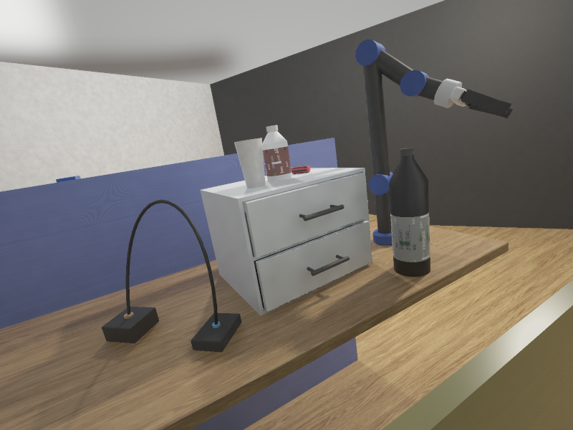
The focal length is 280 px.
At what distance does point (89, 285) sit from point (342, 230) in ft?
2.942

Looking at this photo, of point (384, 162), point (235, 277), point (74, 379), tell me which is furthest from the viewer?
point (384, 162)

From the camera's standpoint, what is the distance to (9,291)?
2.919 ft

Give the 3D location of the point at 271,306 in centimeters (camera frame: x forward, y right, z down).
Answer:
(63.6, -3.5, 20.6)

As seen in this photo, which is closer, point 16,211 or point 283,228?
point 283,228

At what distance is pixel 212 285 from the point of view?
0.554 metres

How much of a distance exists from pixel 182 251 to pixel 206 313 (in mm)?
499

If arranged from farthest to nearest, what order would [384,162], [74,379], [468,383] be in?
[384,162] → [74,379] → [468,383]

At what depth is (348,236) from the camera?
731 mm

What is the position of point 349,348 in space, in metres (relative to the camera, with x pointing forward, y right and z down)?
(1.653, 0.371, 0.782)

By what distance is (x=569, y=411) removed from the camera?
1.191 feet

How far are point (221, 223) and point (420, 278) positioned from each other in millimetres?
510

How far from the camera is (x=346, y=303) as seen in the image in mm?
635

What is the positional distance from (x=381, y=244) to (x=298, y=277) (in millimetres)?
379

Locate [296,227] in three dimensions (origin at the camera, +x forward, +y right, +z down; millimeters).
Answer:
(643, 22, 29)

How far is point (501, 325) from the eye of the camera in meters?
1.798

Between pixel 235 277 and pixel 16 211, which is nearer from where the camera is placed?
pixel 235 277

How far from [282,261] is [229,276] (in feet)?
0.732

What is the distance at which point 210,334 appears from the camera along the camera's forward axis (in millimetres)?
560

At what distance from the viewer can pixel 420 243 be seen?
67.7 cm

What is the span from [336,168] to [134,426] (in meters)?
0.706

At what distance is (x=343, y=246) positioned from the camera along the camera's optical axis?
2.386ft
